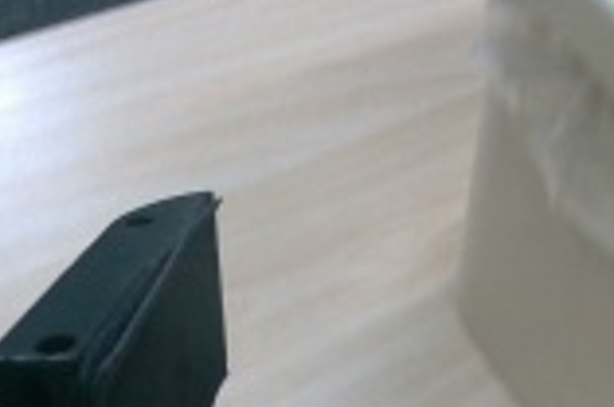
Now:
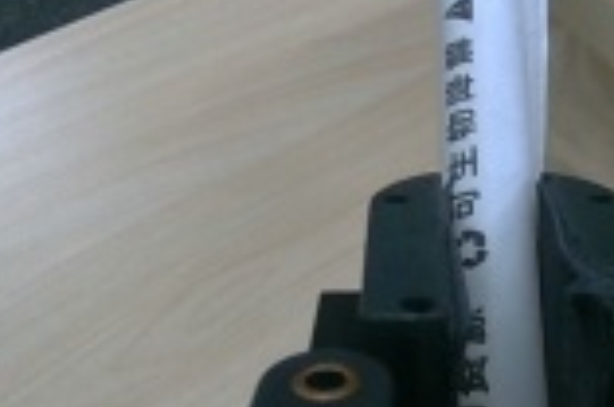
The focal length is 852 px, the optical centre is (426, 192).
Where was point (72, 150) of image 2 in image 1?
[50, 157]
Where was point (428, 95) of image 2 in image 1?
[430, 135]
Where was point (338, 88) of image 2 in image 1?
[337, 117]
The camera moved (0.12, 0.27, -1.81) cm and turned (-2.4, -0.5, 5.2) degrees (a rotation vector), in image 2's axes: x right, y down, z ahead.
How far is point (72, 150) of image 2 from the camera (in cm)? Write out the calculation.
Match in image 1: (50, 157)
Lens distortion: small
With the camera's turn undone = (50, 157) rotated by (2.4, 0.5, -5.2) degrees = (55, 155)
Shift in x = 55 - 72 = -17 px
Pixels from centre = 55 - 426 = -371 px
Depth = (focal length * move right - pixels from centre * move ahead) / shift = (852 * 0.12 - (-371) * (-1.81)) / (-17) = (102.24 - 671.51) / (-17) = -569.27 / (-17) = 33.5 cm
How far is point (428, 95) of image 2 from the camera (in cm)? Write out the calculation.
Match in image 1: (430, 135)
Lens distortion: small
With the camera's turn undone = (430, 135) rotated by (2.4, 0.5, -5.2) degrees = (431, 99)
Shift in y = 99 - 95 = 4 px, too small to triangulate
Depth by eye: about 36.4 cm
